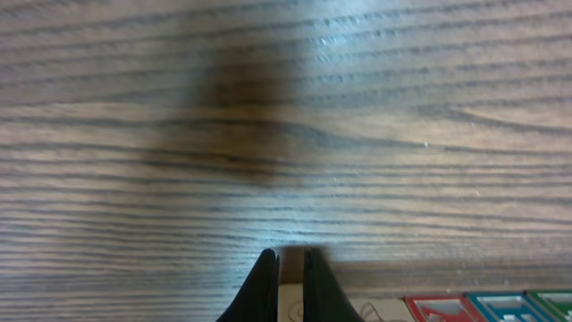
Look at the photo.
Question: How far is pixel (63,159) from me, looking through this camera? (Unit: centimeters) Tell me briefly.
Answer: 10.9cm from the camera.

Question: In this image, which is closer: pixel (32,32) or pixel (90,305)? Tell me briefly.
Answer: Looks like pixel (32,32).

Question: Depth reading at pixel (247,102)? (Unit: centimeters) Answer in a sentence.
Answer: It's roughly 10.7cm from the lens.

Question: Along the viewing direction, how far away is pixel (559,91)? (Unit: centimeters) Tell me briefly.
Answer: Close to 11.2cm.

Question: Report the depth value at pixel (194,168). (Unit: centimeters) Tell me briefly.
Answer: Approximately 11.3cm.

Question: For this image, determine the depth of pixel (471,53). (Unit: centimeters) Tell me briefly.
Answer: Maybe 10.6cm.

